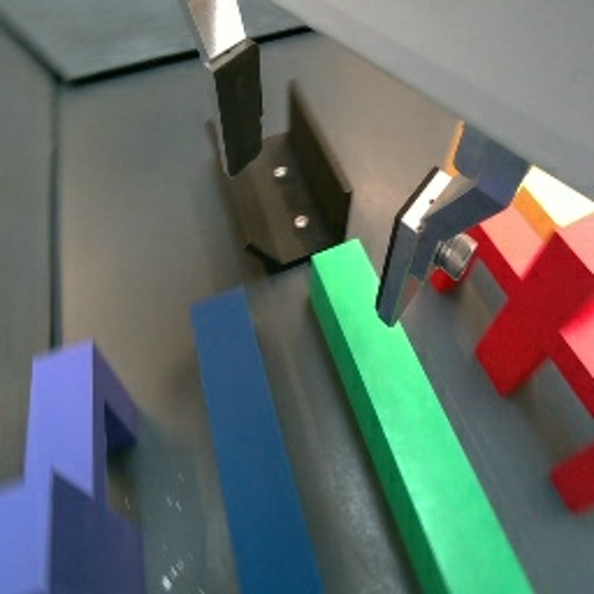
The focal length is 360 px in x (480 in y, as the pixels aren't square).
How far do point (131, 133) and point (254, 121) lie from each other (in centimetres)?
25.8

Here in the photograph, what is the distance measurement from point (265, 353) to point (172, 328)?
7.2 cm

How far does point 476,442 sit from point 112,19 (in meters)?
0.475

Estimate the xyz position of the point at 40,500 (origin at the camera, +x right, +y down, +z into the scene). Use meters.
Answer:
(-0.088, 0.054, 0.126)

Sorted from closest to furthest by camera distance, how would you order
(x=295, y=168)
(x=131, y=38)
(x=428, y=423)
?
(x=428, y=423) → (x=295, y=168) → (x=131, y=38)

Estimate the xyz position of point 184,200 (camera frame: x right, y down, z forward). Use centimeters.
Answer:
(-9.7, -6.6, 33.0)

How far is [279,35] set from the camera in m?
0.459

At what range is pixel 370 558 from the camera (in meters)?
0.208

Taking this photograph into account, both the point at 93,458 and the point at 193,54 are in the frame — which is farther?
the point at 193,54

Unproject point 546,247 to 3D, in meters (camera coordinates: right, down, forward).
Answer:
(0.137, -0.020, 0.192)

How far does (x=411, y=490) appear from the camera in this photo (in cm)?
18.9

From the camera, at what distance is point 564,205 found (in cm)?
26.6

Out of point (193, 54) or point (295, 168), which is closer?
point (295, 168)

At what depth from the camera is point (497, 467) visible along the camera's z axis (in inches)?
9.08

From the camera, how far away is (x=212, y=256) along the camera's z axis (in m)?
0.302

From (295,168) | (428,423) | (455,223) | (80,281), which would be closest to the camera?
(455,223)

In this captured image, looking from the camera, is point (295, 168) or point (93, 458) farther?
point (295, 168)

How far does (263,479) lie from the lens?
0.625ft

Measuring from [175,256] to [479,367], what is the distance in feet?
0.804

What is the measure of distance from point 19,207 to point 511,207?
365 mm

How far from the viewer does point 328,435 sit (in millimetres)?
238

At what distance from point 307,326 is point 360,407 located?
2.57 inches

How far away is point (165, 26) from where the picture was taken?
417 millimetres
